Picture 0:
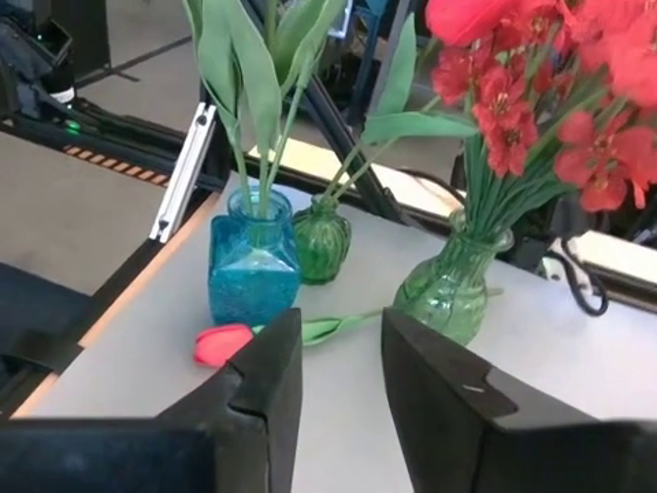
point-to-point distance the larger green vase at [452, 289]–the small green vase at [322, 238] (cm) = 12.9
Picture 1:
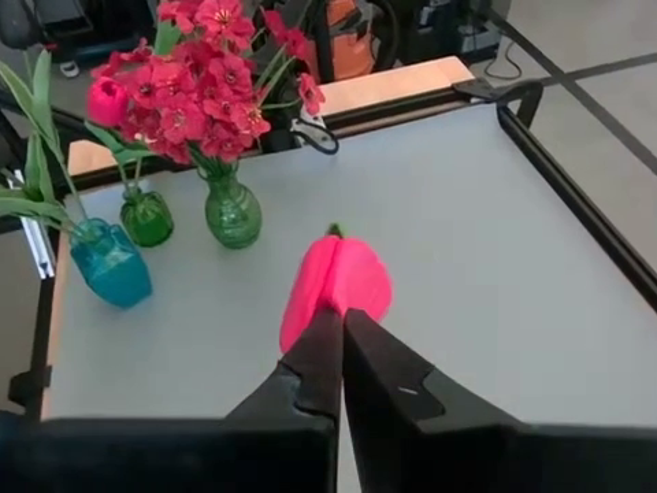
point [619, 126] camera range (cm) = 200.8
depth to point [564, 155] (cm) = 191.0
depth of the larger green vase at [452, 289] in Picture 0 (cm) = 35.3
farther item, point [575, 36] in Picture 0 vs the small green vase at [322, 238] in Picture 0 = small green vase at [322, 238] in Picture 0
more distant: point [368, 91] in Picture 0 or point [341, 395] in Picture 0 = point [368, 91] in Picture 0
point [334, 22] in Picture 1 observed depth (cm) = 174.3
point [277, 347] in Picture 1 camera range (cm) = 52.1
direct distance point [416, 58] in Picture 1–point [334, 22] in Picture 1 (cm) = 68.7
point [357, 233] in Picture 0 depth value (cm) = 48.9
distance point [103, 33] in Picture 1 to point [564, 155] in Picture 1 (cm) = 244.3
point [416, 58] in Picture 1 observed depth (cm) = 227.8
